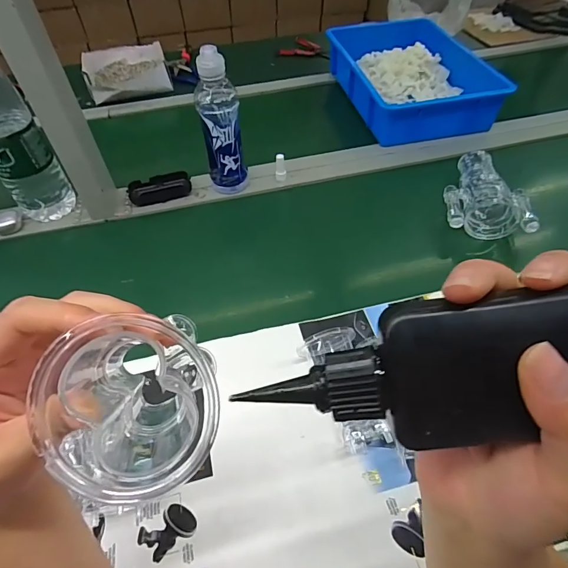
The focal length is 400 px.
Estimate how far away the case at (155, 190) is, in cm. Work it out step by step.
Opposite edges: (128, 196), (191, 182)
Physical span ≈ 12.0 cm
Apparent span = sqrt((191 - 128)^2 + (196 - 182)^2) = 65 px
Distance from the camera = focal length * physical span / apparent span = 400 * 12.0 / 65 = 73.8 cm
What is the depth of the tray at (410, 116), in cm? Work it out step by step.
Opposite edges: (337, 82), (512, 82)
Physical span ≈ 40.3 cm
Apparent span = 512 - 337 = 175 px
Distance from the camera = focal length * physical span / apparent span = 400 * 40.3 / 175 = 92.1 cm
